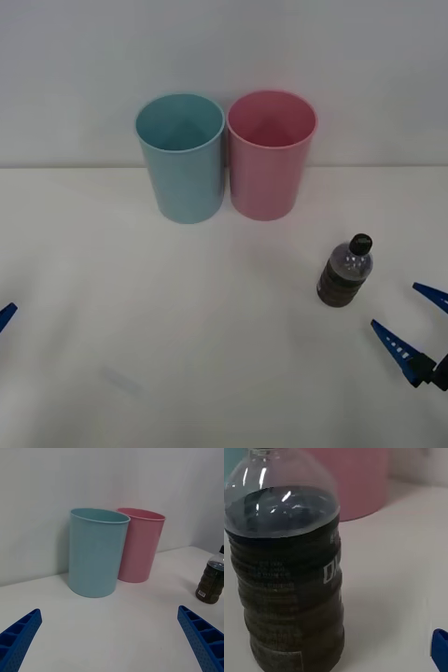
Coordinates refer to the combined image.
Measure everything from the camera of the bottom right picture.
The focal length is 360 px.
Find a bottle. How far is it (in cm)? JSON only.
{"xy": [284, 541], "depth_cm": 18.4}
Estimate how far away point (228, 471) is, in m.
0.507
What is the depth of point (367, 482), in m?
0.426
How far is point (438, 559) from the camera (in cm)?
35.7
